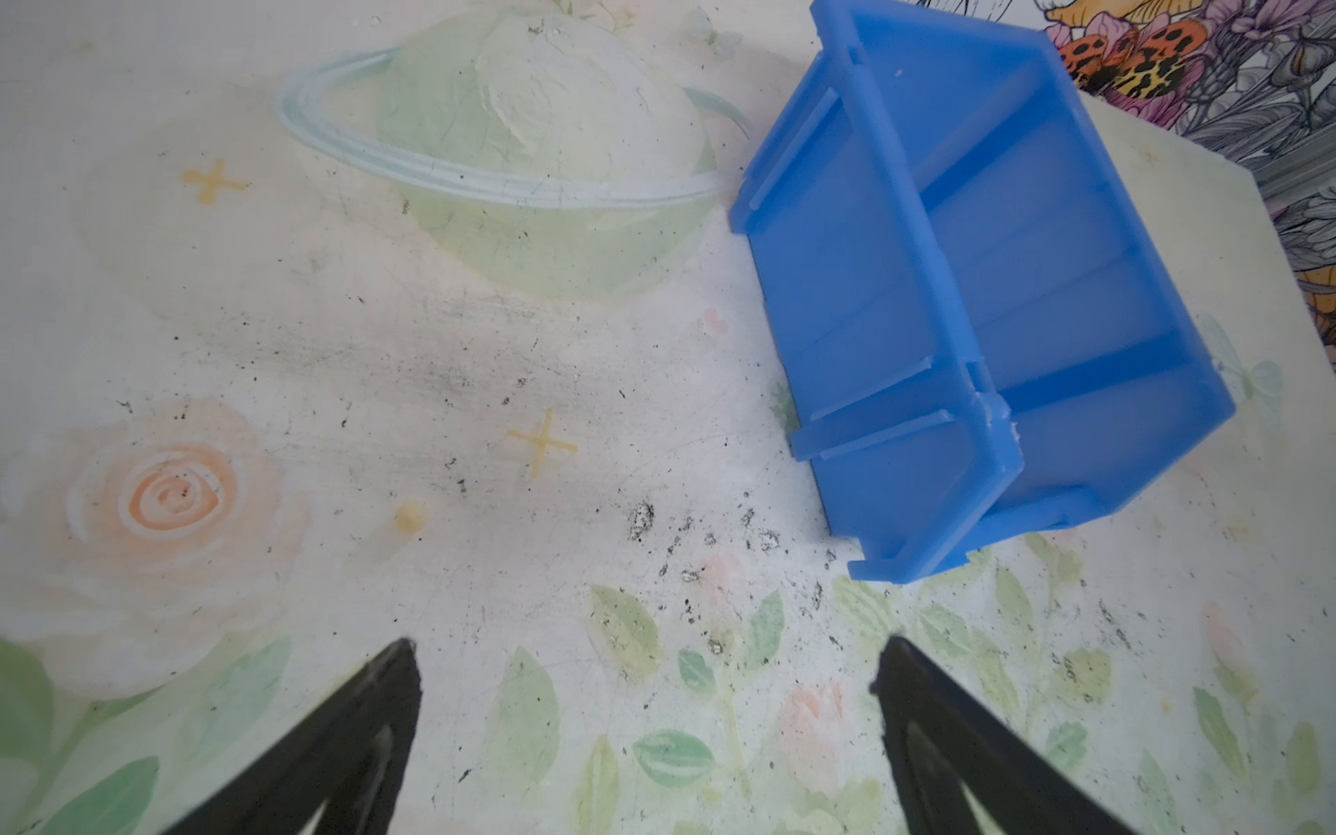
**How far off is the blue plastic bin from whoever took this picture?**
around 25.4 cm

